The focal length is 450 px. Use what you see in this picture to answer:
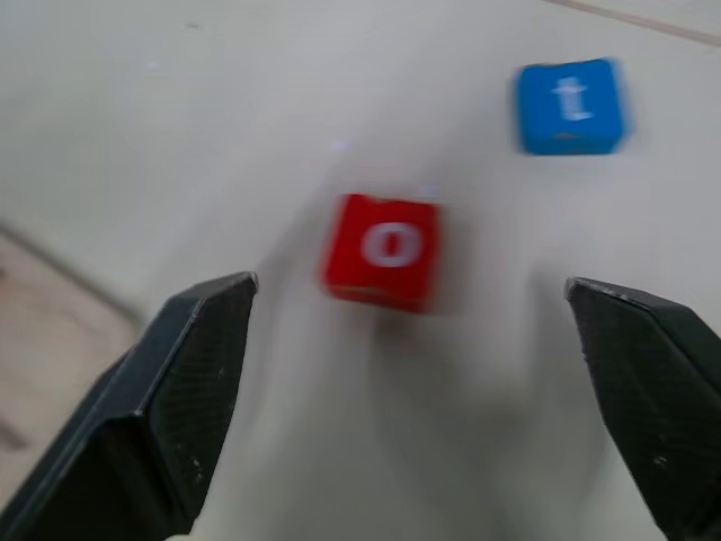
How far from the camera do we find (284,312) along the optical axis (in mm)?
121

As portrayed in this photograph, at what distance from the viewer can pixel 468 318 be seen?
0.115 m

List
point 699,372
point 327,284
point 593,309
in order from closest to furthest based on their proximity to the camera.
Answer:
point 699,372 < point 593,309 < point 327,284

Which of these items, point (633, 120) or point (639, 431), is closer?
point (639, 431)

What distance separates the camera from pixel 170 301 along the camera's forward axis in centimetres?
7.7

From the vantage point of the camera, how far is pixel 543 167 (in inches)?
5.10

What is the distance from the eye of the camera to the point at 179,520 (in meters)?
0.065

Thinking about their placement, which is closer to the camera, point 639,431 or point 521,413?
point 639,431

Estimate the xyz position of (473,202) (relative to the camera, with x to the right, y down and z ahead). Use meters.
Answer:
(0.034, -0.019, 0.127)

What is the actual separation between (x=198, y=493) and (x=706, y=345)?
80 millimetres

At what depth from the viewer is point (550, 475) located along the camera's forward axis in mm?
95

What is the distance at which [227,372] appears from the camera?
0.270ft

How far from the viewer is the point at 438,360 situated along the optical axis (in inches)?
4.41

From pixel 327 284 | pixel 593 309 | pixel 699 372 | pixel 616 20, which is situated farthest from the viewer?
pixel 616 20

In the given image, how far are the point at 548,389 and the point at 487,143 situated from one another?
0.074 meters

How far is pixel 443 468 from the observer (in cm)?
10.1

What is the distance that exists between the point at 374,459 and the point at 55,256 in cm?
11.7

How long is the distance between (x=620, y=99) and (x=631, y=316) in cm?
8.7

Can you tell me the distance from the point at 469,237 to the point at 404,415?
0.051 m

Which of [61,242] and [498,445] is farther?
[61,242]

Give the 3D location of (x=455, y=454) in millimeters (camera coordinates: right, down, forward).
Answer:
(23, 43, 102)

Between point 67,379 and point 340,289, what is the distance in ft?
0.260

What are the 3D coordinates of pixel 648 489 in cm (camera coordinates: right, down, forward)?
(4.8, 3.6, 7.1)
